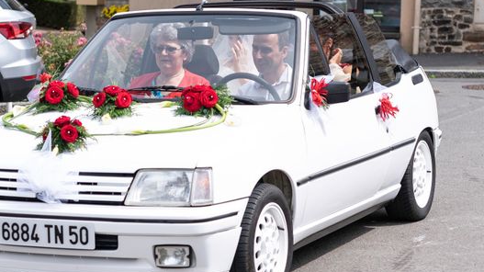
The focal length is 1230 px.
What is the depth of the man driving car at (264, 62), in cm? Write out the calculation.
Endpoints: (265, 34), (265, 101)
Real size ≈ 37.6 cm
Size in the image = 101 − 34 = 67 px
Depth = focal length × real size / size in the image = 1230 × 37.6 / 67 = 690.3 cm
